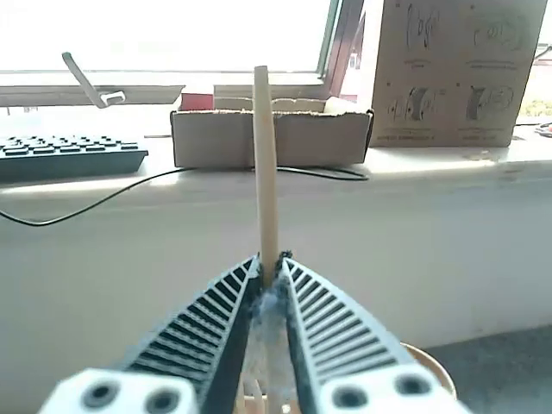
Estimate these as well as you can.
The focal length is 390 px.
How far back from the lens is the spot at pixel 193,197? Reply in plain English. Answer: Close to 13.5 inches.
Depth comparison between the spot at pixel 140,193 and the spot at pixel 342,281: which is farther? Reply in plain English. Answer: The spot at pixel 342,281 is further.
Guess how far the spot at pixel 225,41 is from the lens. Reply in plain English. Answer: Around 25.7 inches.
